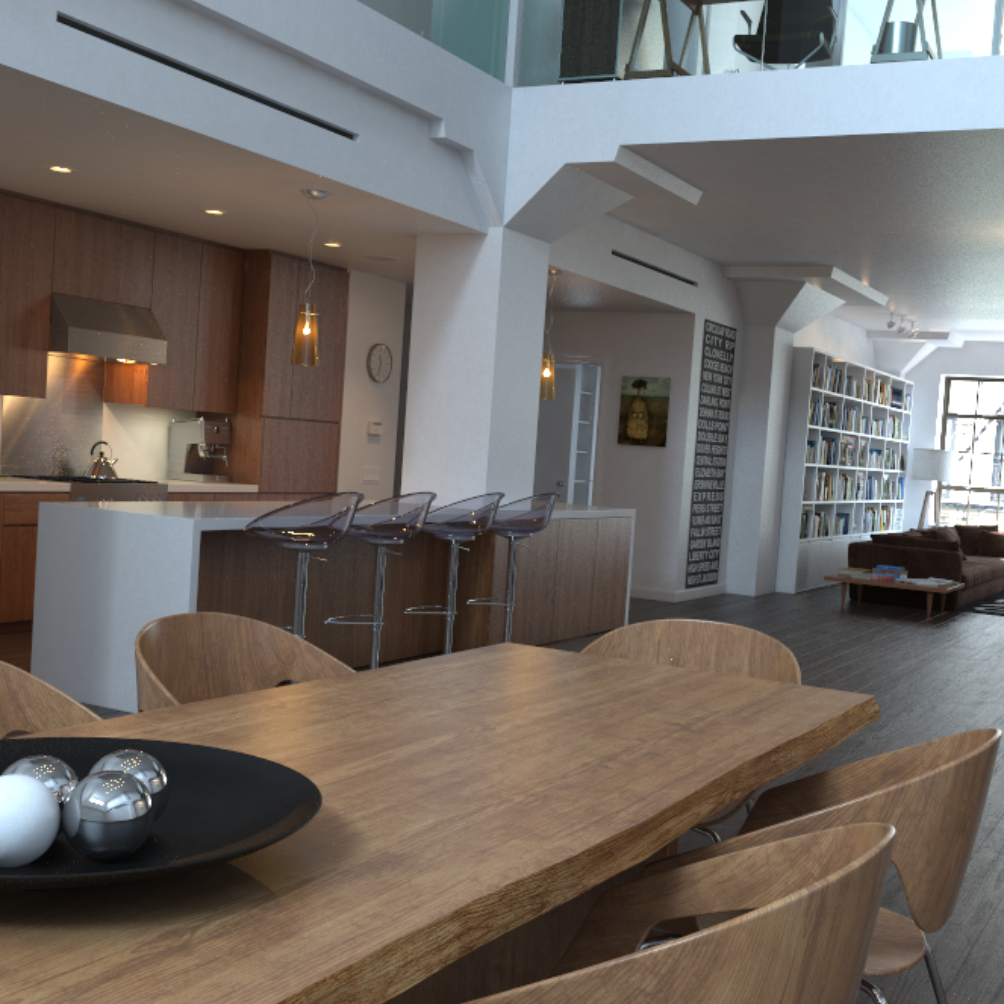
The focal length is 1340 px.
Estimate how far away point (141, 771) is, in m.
1.562
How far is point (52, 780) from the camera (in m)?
1.526
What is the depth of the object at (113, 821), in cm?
151.1
